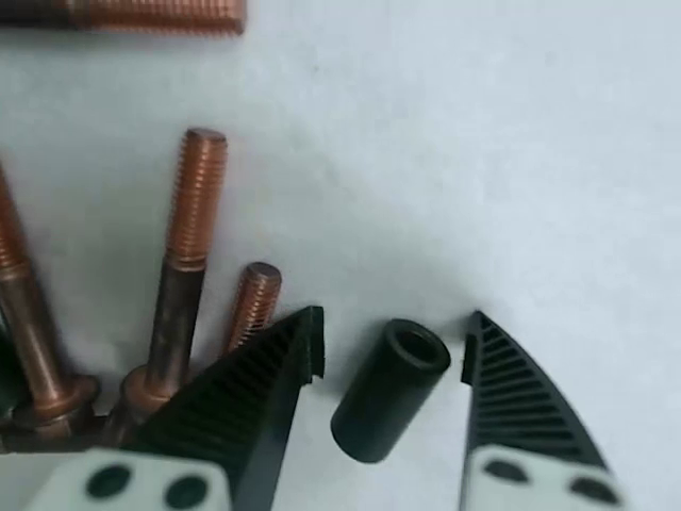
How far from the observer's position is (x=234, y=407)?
0.094 metres

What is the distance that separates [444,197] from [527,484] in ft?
0.203

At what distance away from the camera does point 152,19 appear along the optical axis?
9.2 centimetres

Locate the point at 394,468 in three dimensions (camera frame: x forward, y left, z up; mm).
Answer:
(157, -14, -69)

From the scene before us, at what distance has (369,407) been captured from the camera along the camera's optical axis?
0.412 ft

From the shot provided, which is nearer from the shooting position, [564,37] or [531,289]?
[564,37]

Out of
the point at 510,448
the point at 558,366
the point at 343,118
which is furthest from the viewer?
the point at 558,366

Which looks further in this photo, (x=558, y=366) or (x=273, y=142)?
(x=558, y=366)

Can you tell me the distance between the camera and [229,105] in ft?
0.337

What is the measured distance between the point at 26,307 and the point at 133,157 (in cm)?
5.0

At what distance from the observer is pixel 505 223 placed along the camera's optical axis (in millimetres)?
114

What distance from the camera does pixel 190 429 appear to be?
88 millimetres

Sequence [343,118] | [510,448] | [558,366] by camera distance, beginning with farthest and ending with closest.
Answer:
[558,366], [343,118], [510,448]

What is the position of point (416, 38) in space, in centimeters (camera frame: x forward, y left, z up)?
(9.6, -1.3, 4.3)

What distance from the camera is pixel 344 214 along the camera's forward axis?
0.114 metres

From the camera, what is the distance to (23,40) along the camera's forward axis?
0.318 feet

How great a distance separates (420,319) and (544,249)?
1.40 inches

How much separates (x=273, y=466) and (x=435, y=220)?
65 mm

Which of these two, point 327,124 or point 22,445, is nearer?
point 327,124

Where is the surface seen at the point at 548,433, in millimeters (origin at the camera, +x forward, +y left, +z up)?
(85, -35, -31)

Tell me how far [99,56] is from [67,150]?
0.023 m

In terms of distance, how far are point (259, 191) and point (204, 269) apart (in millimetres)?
24

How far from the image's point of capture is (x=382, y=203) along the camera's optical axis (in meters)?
0.113
